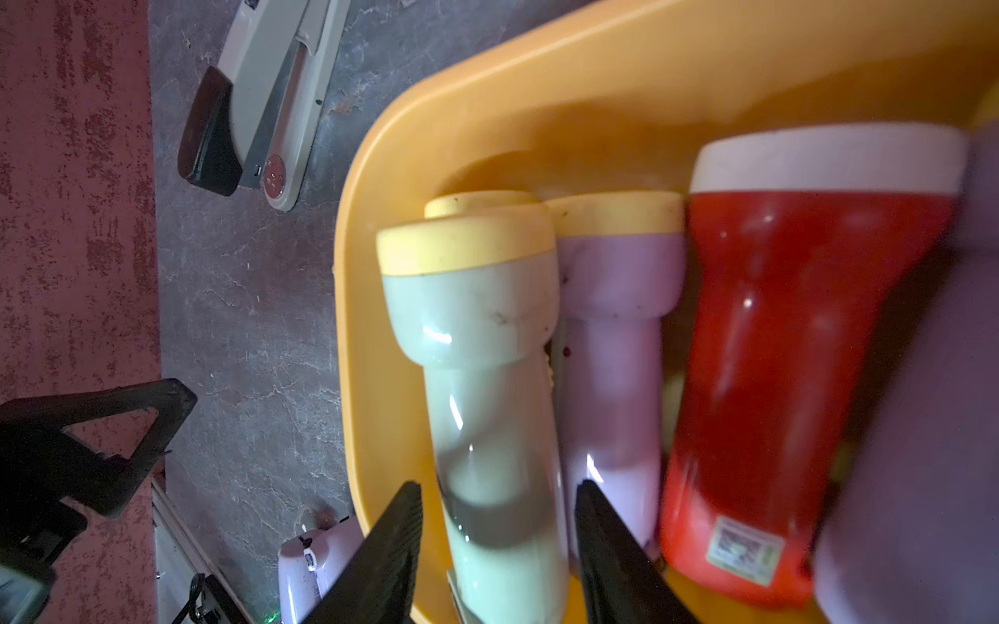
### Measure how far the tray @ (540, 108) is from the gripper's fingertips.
10.4 cm

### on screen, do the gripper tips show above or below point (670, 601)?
above

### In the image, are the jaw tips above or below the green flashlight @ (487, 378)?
below

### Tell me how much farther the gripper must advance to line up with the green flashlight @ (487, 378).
0.5 cm

